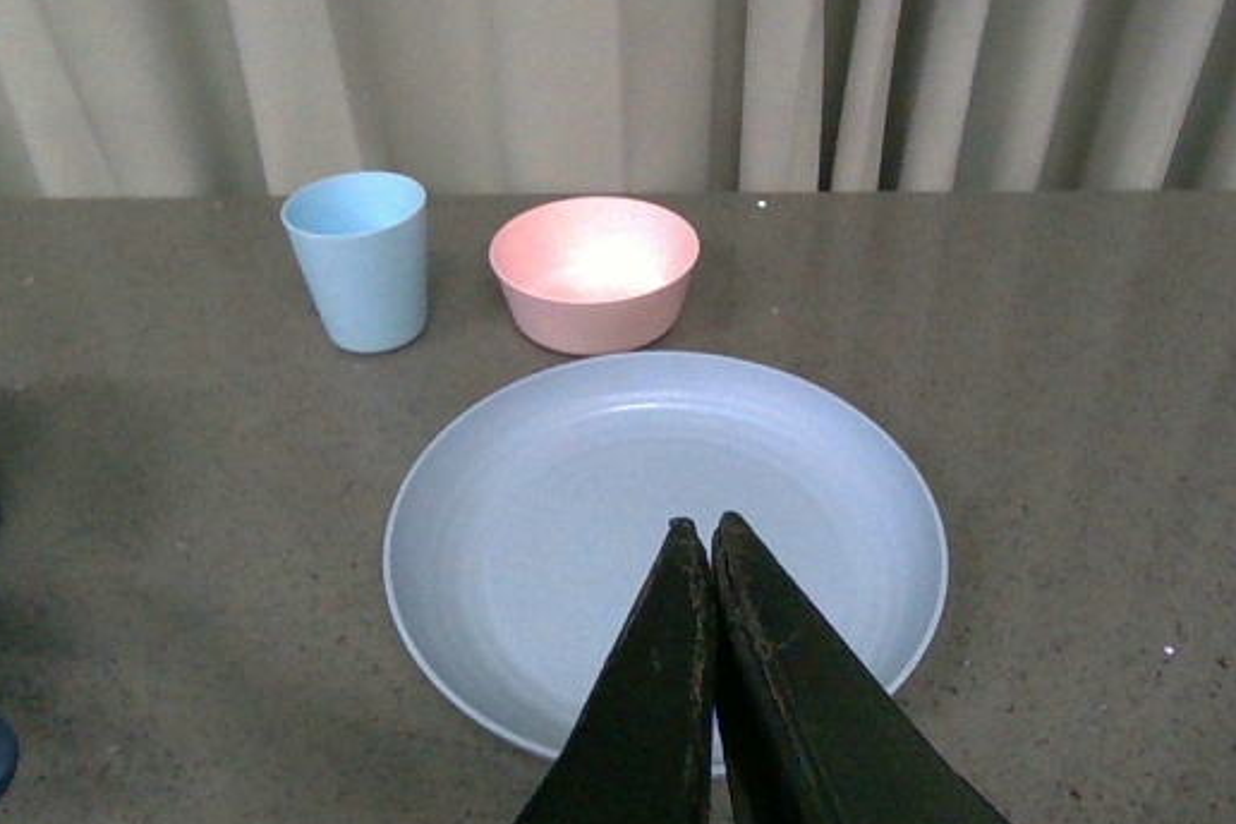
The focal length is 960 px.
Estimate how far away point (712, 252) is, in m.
0.622
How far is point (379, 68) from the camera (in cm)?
66.5
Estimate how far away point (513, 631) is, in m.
0.365
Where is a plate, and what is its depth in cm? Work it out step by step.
Position in the image: (535, 509)
Endpoints: (389, 593), (925, 489)
Size in the image = √((925 - 389)² + (593 - 489)²) = 546 px
Actual size ≈ 21.8 cm
Distance = focal length · actual size / size in the image = 960 · 21.8 / 546 = 38.3 cm
